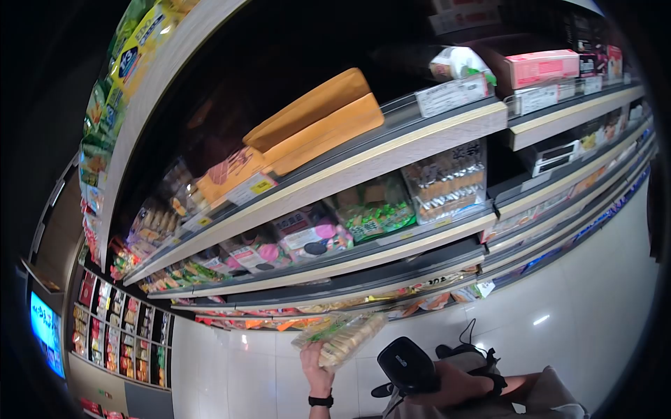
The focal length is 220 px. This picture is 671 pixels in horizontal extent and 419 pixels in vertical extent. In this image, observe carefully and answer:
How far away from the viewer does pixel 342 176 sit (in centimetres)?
27.0

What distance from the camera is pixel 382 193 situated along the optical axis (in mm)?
402

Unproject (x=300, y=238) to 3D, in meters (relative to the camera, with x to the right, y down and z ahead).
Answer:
(-0.085, 0.069, 0.473)

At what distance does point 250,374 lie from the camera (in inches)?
61.04

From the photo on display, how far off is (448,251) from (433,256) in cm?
5.7

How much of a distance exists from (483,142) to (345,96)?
0.770ft

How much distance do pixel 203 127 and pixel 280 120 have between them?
0.186 meters

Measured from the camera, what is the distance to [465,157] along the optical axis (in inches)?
11.98

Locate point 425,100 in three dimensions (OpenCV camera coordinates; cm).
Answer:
(10.0, -12.5, 21.2)

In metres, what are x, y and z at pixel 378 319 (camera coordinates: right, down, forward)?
(0.100, 0.282, 0.486)

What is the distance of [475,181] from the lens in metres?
0.342

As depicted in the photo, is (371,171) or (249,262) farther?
(249,262)

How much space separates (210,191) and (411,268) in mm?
642

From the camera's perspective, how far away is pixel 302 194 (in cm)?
29.2

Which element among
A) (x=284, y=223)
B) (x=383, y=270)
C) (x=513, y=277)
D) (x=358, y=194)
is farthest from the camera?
(x=513, y=277)

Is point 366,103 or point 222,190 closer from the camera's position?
point 366,103

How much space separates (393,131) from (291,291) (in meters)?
0.781

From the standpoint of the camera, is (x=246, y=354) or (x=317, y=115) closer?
(x=317, y=115)

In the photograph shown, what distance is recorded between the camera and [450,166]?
0.325 metres

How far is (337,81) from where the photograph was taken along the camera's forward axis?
214 millimetres

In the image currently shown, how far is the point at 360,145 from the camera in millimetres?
270

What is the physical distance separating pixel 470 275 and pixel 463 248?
32.8 centimetres

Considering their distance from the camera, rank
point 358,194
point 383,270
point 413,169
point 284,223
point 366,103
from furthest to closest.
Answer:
point 383,270 > point 284,223 > point 358,194 > point 413,169 > point 366,103
